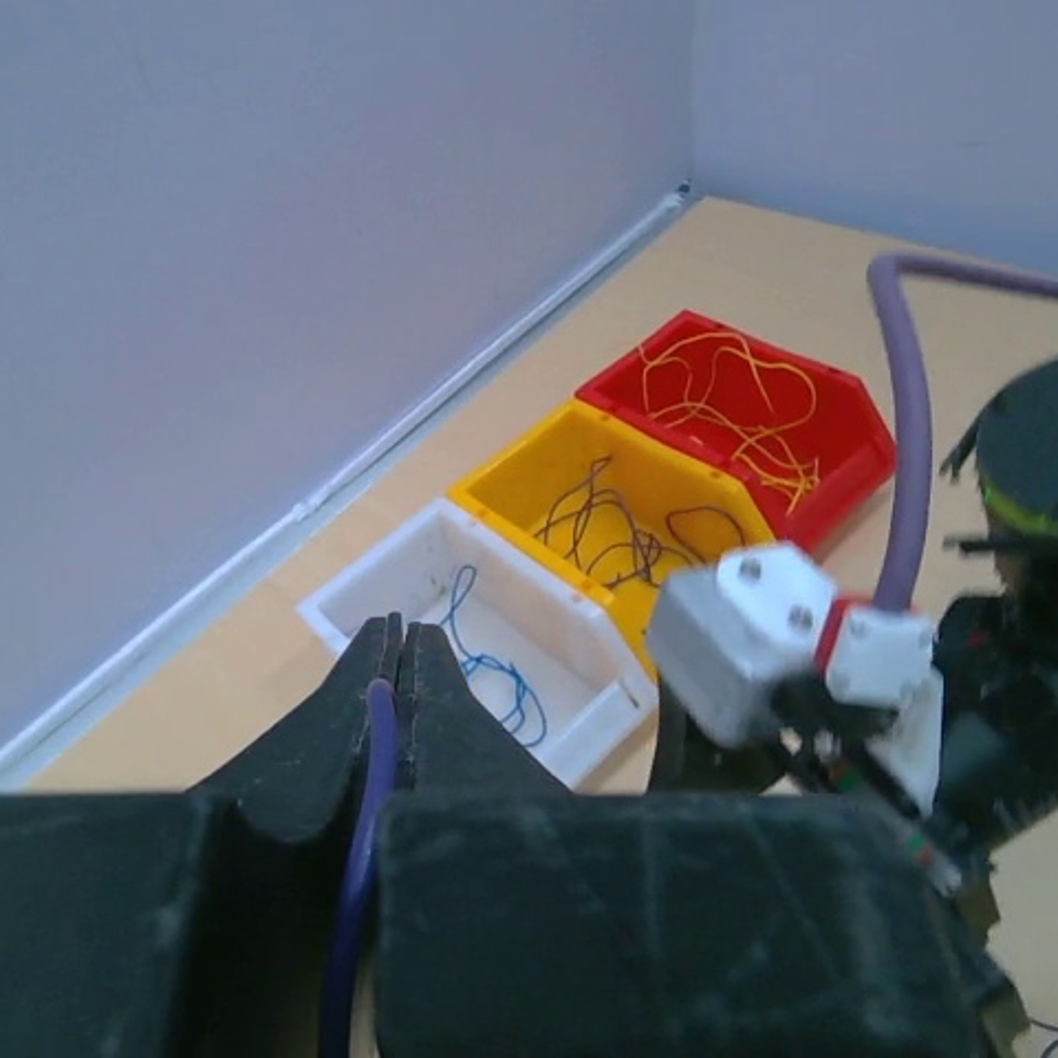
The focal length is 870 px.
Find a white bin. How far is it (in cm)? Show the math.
Pixel: (523, 616)
Opposite edges: (364, 557), (623, 740)
Apparent size = sqrt((623 - 364)^2 + (740 - 557)^2) = 317 px
Physical size: about 18.8 cm
Depth = focal length * physical size / apparent size = 870 * 18.8 / 317 = 51.6 cm
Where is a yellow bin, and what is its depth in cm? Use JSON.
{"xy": [605, 505], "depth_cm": 60.7}
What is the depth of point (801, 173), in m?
0.815
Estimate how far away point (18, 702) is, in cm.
58.8
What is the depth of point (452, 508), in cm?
54.7
